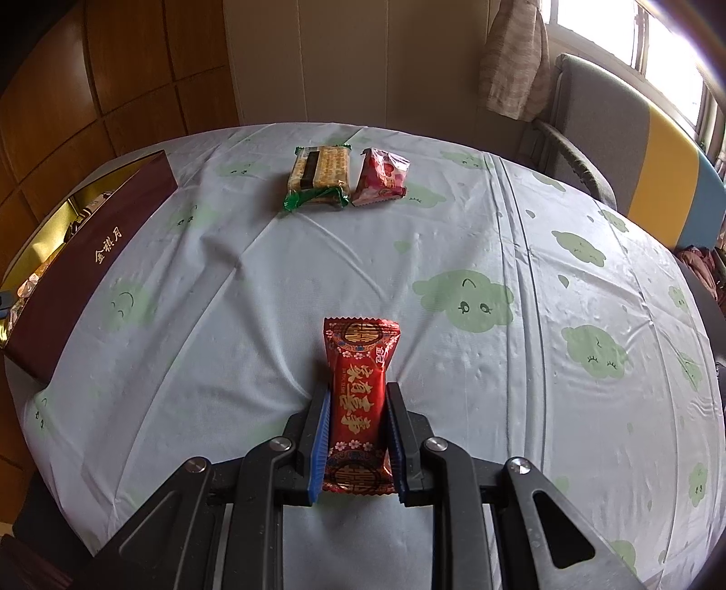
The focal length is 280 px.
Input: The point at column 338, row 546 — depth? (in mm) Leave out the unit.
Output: 83
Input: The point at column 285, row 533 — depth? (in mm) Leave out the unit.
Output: 85
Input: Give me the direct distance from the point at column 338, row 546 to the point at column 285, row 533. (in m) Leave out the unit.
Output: 0.022
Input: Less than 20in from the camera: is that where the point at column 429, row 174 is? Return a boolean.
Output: True
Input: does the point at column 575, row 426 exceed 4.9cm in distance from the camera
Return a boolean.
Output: True
